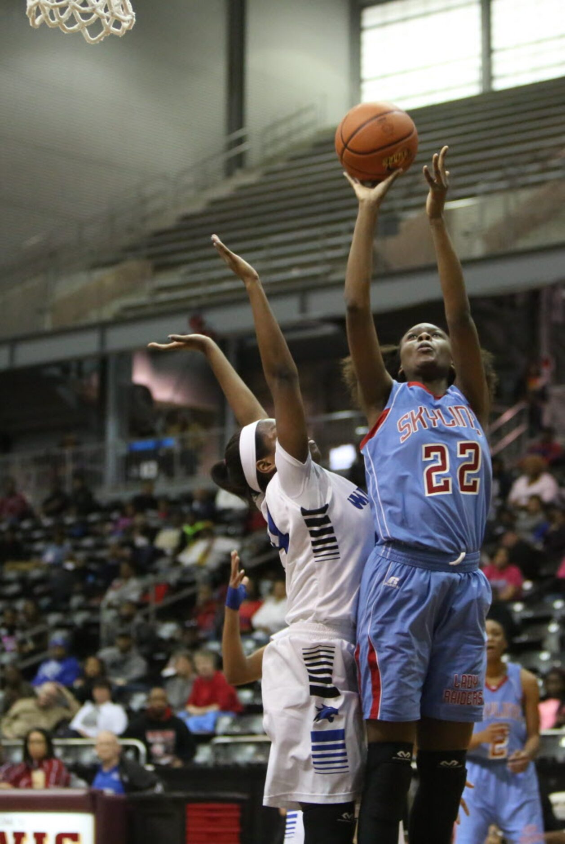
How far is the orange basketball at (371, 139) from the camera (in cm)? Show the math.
Endpoints: (334, 144), (418, 144)
Actual span ~ 27.4 cm
Span in the image = 418 - 334 = 84 px
Focal length ~ 1230 px
Depth = focal length * actual span / span in the image = 1230 * 27.4 / 84 = 401.2 cm
